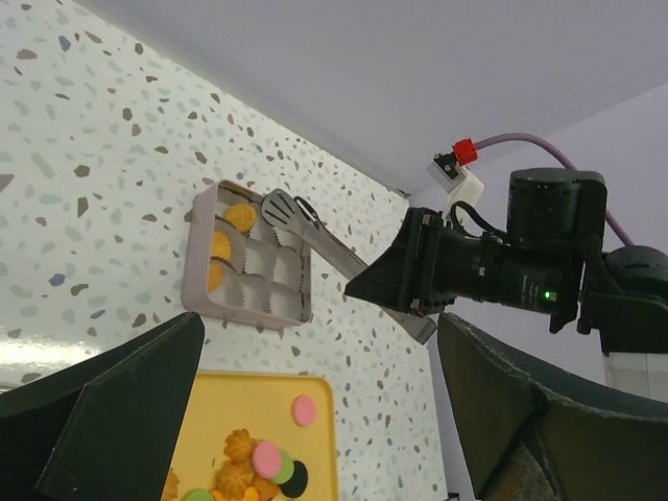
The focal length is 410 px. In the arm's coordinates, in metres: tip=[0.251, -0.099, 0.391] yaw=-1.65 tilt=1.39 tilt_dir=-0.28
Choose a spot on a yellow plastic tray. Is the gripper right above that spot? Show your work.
Yellow plastic tray: at (228, 402)
Spot straight below the gripper: (33, 403)
Offset right in the image ≈ 0.211 m
Offset up in the image ≈ 0.020 m
Image right, in the arm's axes = (cos(yaw), sin(yaw)) = (cos(-1.65), sin(-1.65)) = (-0.079, -0.997)
Image up, in the arm's axes = (-sin(yaw), cos(yaw)) = (0.997, -0.079)
Move = offset right × image right + offset up × image up = 0.211 × (-0.079, -0.997) + 0.020 × (0.997, -0.079) = (0.003, -0.212) m
Target = tip + move = (0.251, -0.099) + (0.003, -0.212) = (0.254, -0.311) m
Distance to move = √(0.003² + (-0.212)²) = 0.212 m
Lined up (within 0.02 m)? 0.212 ≥ 0.02, so no
